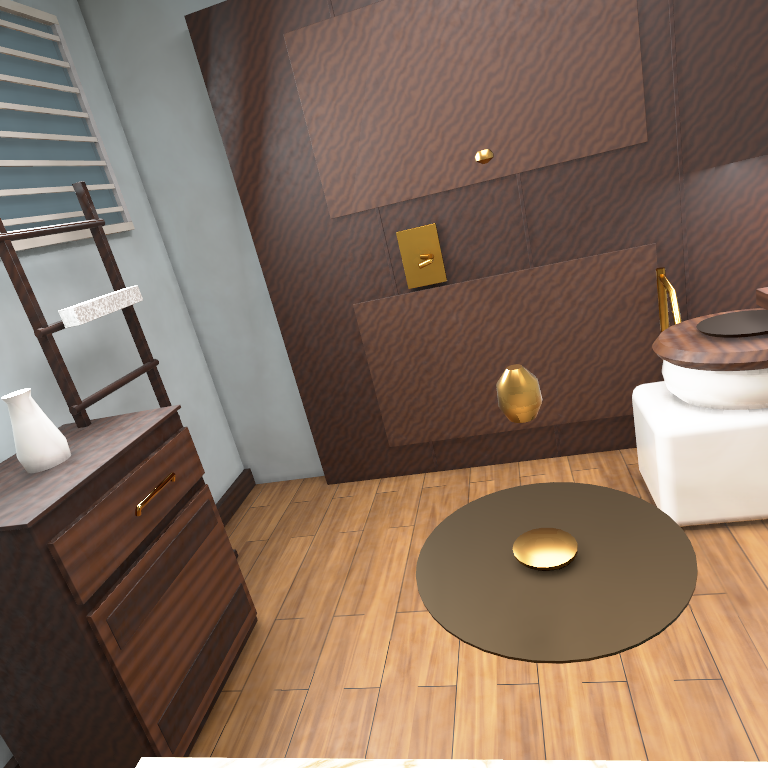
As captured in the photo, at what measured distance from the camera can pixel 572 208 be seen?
92.52 inches

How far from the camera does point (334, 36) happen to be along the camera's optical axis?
226.6 centimetres

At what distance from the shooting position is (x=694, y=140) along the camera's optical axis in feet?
7.170

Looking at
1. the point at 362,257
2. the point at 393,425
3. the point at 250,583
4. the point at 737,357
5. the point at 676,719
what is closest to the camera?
the point at 676,719

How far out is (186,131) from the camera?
2.621 metres

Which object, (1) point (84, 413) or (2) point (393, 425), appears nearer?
(1) point (84, 413)

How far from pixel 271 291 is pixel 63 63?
1.229 metres

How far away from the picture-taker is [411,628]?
1934mm

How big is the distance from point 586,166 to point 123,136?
6.957 ft

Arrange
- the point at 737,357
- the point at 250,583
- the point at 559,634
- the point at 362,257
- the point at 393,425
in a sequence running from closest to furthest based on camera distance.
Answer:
the point at 559,634
the point at 737,357
the point at 250,583
the point at 362,257
the point at 393,425

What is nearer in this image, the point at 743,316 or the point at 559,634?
the point at 559,634

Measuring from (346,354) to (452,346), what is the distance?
524mm

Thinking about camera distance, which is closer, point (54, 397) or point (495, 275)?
point (54, 397)

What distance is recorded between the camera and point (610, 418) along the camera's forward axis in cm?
265.1

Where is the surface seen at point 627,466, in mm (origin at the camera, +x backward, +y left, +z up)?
(-2552, -1110, -376)

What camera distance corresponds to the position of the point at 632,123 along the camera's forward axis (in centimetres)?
219.4

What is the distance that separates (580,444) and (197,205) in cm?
220.5

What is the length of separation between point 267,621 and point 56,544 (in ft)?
3.419

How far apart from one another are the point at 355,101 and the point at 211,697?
2287 mm

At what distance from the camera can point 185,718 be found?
1636mm

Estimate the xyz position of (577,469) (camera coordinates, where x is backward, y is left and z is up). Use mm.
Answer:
(-2626, -908, -401)

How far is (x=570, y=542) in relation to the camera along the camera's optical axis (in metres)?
0.788

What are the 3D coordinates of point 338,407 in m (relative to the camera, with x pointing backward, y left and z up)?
(-2.883, 0.234, -0.121)
